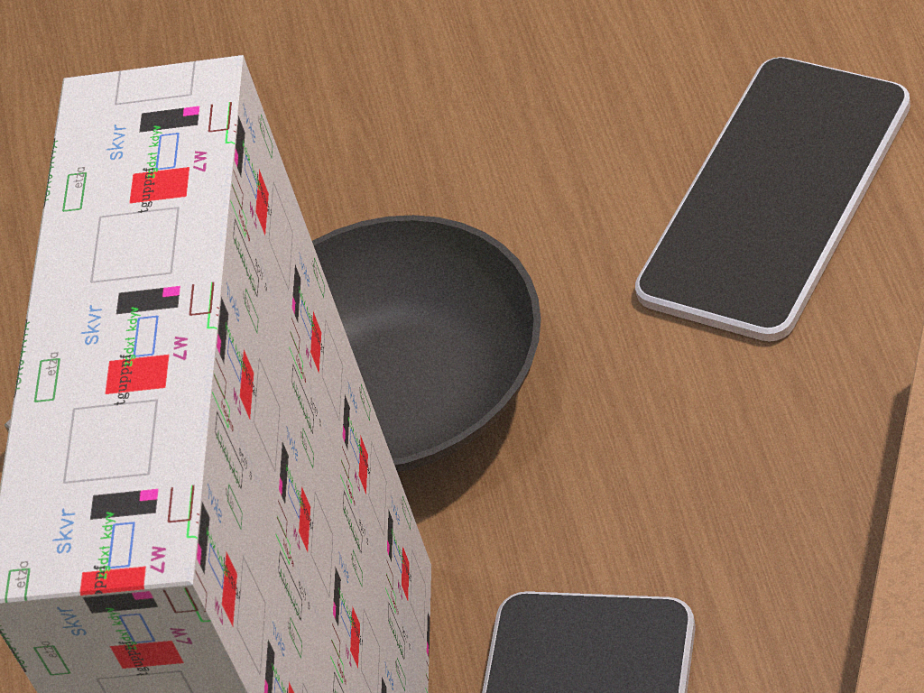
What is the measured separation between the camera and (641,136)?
1134 mm

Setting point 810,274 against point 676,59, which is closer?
point 810,274

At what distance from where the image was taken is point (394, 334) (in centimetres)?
108.6

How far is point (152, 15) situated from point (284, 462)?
51.0 cm

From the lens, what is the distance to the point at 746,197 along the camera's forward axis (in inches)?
42.89

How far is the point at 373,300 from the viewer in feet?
3.586

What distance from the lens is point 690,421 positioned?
1033mm

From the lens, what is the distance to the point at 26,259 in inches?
45.69

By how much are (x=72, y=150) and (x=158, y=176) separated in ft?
0.106

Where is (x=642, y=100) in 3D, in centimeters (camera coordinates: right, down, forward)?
(8.1, -11.1, 114.7)

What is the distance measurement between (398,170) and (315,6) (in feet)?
0.398

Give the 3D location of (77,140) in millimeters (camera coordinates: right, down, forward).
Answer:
(-118, -63, 779)

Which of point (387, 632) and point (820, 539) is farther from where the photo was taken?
point (820, 539)

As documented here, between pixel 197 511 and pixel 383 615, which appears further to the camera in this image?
pixel 383 615

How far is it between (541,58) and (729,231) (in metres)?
0.149

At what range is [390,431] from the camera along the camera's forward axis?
41.50 inches

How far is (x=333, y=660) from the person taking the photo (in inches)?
32.38
